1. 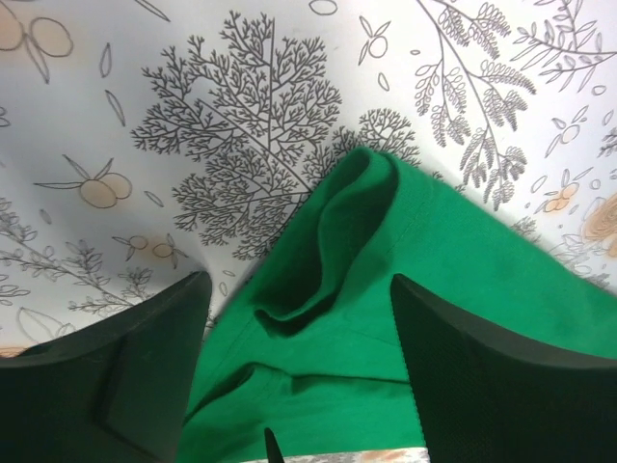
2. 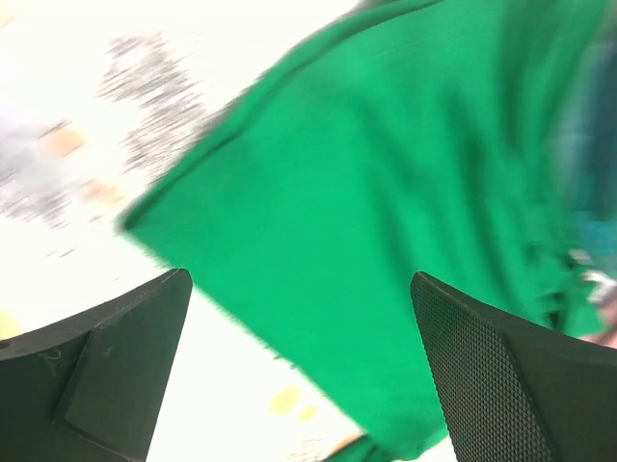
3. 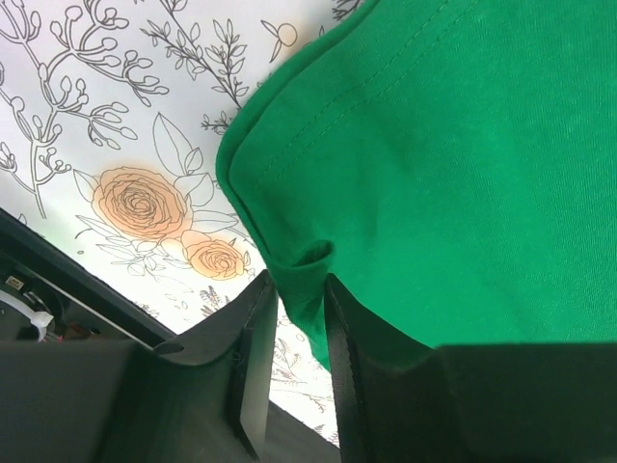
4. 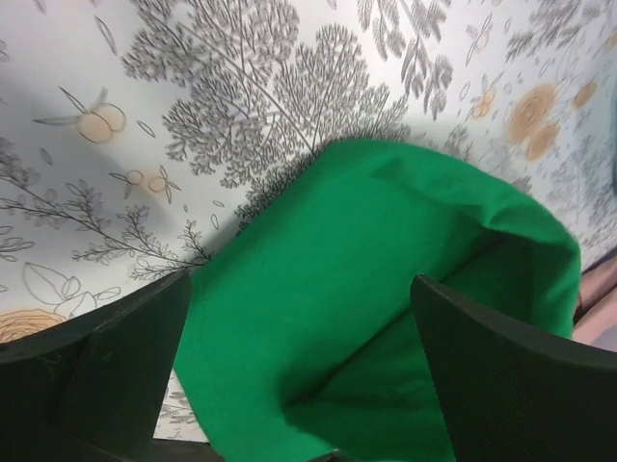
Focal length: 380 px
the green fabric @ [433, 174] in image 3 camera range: 144 millimetres
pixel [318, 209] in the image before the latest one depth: 157 millimetres
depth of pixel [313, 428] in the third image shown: 302 millimetres
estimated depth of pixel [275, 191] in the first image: 130 millimetres
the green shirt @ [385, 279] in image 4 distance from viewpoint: 258 millimetres
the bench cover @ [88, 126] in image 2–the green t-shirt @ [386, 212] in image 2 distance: 182 millimetres
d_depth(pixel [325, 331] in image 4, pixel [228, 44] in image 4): 136 millimetres
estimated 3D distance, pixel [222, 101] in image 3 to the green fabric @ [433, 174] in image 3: 82 millimetres
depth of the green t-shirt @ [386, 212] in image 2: 259 millimetres
